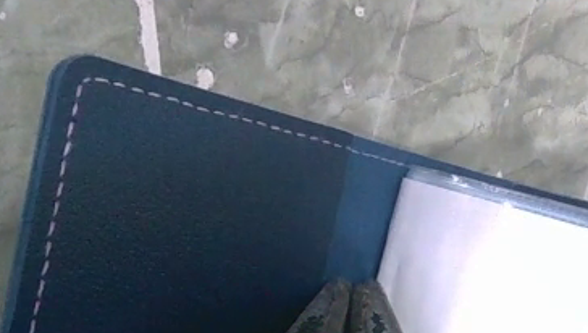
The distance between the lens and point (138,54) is 0.123 m.
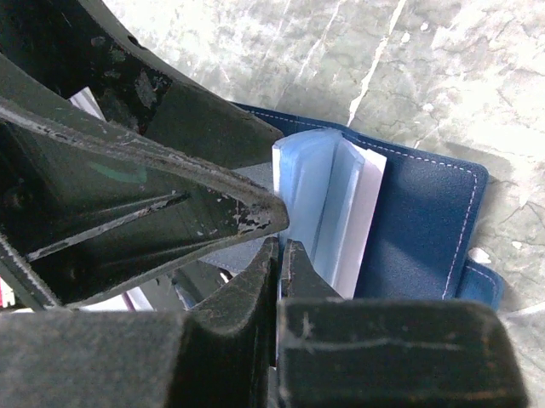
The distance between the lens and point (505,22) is 0.124 m.
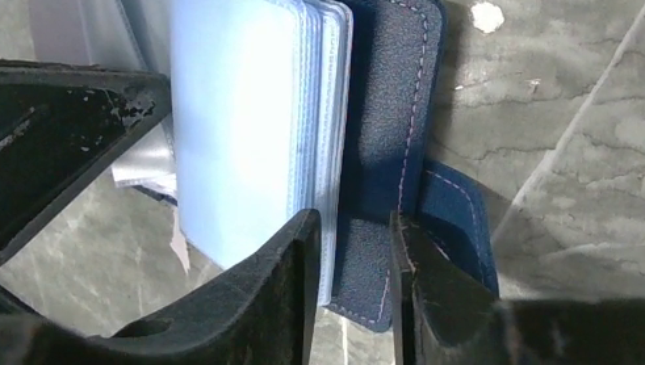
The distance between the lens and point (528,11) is 0.111 m.
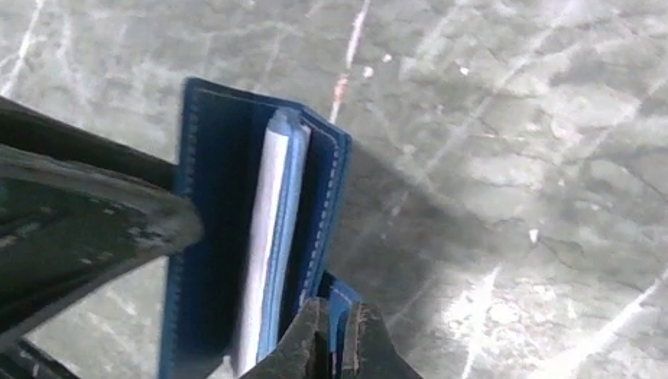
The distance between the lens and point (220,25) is 0.261 m.
